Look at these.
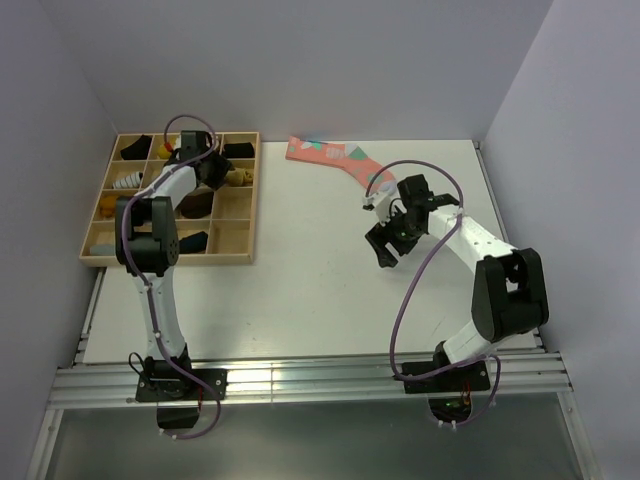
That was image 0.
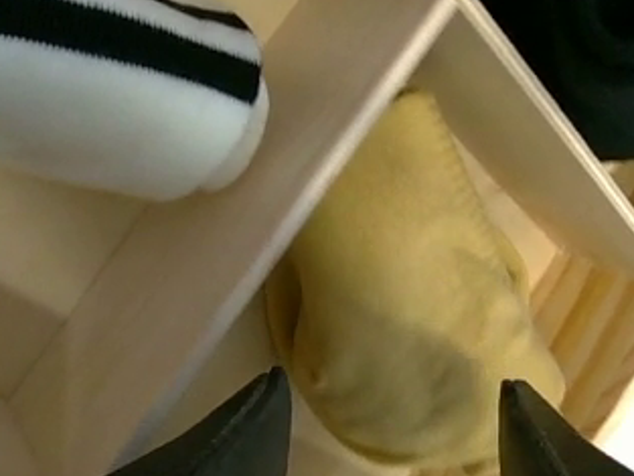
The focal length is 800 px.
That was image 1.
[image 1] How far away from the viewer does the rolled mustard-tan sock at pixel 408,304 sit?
15.9 centimeters
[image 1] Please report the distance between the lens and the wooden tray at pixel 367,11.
14.9 centimeters
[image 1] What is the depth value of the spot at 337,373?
16.4 centimeters
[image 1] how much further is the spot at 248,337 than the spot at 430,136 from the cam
2.7 centimeters
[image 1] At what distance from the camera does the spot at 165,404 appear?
12.9 centimeters
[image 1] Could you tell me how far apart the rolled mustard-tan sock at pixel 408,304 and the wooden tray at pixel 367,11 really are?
5.7 centimeters
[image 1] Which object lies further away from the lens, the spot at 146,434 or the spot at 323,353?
The spot at 323,353
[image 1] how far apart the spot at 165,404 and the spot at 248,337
6.2 centimeters
